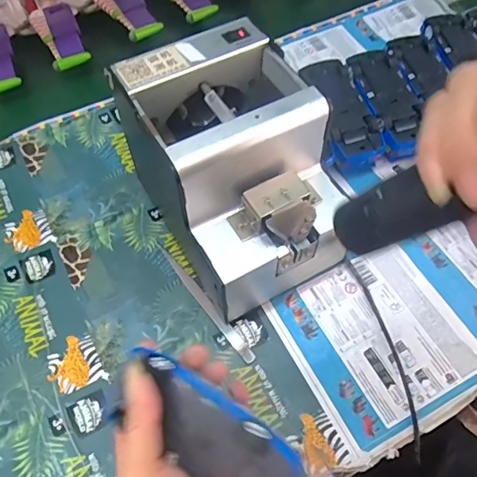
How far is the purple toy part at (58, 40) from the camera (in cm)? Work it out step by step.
Endpoints: (46, 6), (72, 68)
Physical size ≈ 8.1 cm
Size in pixels = √((72 - 46)² + (68 - 6)²) = 67 px
Focal length ≈ 460 px
Distance = focal length × physical size / size in pixels = 460 × 8.1 / 67 = 55.6 cm
